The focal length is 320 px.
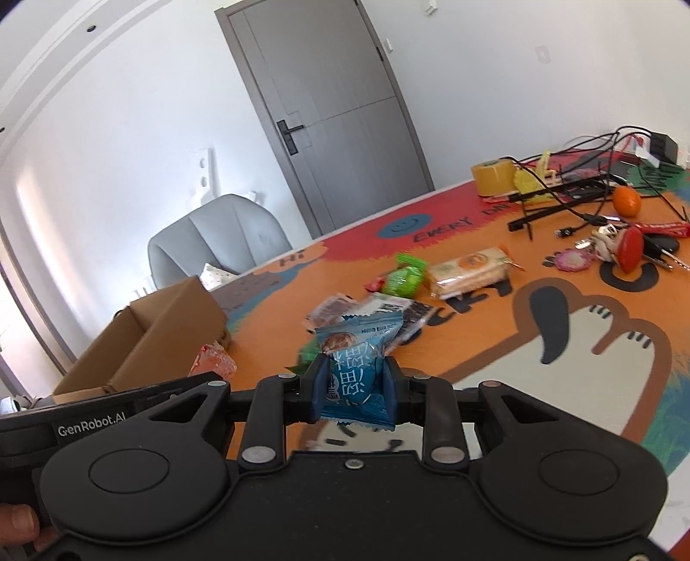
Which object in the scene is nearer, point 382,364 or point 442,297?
point 382,364

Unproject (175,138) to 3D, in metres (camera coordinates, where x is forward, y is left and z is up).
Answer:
(1.702, 1.158, 0.943)

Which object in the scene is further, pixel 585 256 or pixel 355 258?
pixel 355 258

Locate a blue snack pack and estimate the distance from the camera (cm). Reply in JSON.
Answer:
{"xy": [356, 367], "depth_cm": 12.9}

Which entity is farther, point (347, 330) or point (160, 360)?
point (160, 360)

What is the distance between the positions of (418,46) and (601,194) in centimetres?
136.1

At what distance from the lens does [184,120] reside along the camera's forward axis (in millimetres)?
1670

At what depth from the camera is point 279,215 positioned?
203.4cm

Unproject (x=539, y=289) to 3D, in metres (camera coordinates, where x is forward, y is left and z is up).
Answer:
(0.269, -0.176, -0.005)

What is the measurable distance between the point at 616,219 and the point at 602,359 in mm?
193

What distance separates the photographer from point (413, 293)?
34.3 cm

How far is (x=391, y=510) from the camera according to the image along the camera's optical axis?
4.3 cm

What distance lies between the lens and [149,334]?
0.267 metres

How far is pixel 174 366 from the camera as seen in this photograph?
0.282 metres

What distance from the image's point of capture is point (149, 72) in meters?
1.465

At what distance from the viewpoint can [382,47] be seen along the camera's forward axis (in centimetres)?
165.5

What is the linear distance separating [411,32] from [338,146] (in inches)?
34.67

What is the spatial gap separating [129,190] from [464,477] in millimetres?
2426
